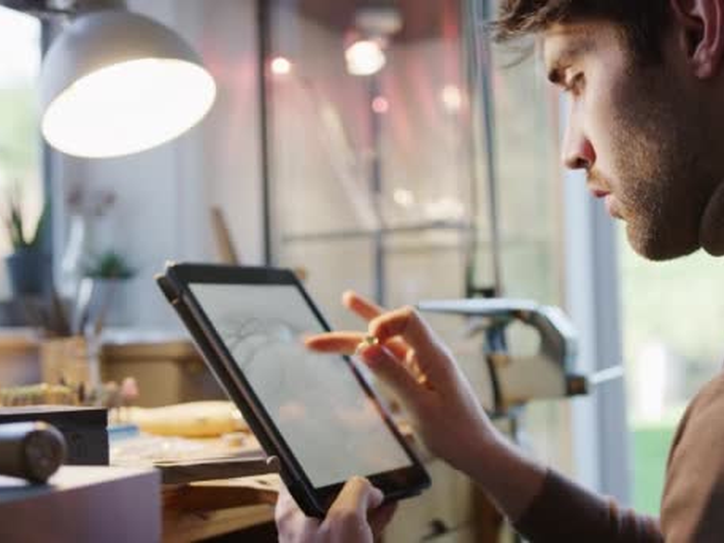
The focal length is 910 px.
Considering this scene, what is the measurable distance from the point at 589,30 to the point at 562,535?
59 centimetres

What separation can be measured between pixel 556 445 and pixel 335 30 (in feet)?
5.32

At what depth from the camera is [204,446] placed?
1055mm

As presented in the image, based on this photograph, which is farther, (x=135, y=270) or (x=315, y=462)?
(x=135, y=270)

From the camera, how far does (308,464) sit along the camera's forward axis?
85cm

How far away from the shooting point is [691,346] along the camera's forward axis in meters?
2.66

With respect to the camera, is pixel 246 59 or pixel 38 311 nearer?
pixel 38 311

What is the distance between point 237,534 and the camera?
1058 millimetres

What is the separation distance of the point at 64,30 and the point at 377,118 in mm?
2236

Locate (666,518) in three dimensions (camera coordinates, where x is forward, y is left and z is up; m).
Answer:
(0.64, -0.22, -0.18)

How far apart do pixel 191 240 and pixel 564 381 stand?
95 centimetres

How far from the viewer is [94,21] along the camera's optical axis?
1047 mm

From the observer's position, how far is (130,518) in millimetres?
557

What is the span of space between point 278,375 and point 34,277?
91 cm

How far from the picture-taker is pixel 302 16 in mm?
3003

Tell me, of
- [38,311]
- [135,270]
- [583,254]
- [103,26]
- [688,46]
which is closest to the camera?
[688,46]

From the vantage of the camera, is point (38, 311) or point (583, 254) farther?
point (583, 254)

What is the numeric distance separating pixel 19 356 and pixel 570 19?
44.0 inches

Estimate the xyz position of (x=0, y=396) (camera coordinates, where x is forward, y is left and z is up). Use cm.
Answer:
(115, 45, -15)

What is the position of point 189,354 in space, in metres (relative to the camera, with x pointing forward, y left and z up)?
(1.65, 0.31, -0.15)

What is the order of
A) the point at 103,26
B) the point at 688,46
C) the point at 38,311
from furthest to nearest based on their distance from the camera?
1. the point at 38,311
2. the point at 103,26
3. the point at 688,46

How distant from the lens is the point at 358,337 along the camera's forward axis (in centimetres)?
102

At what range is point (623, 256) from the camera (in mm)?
2655
